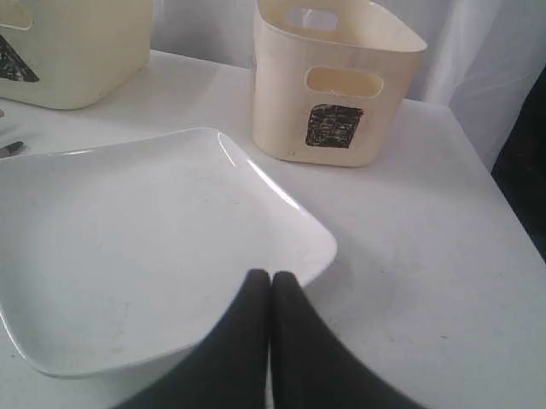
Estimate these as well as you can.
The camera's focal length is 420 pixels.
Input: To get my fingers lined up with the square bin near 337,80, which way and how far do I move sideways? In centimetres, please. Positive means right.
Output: +7.6
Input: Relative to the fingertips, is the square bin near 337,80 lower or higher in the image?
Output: higher
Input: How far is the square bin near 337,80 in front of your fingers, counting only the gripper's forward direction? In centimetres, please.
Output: 36.6
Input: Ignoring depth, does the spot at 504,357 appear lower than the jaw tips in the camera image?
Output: yes
